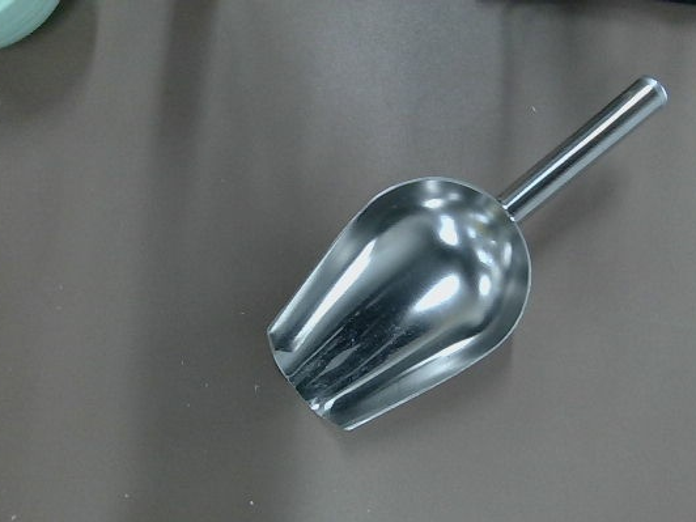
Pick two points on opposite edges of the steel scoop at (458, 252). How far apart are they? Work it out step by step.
Physical size ≈ 23.6 cm
Endpoints: (296, 388), (660, 85)
Apparent size = sqrt((660 - 296)^2 + (388 - 85)^2) = 474 px
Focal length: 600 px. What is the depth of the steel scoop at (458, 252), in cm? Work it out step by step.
Distance from the camera = focal length * physical size / apparent size = 600 * 23.6 / 474 = 29.9 cm
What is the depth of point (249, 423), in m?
0.337
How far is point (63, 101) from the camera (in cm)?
35.0
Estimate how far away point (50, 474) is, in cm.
33.7
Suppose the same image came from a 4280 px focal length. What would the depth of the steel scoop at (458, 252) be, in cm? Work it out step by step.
Distance from the camera = focal length * physical size / apparent size = 4280 * 23.6 / 474 = 213.1 cm
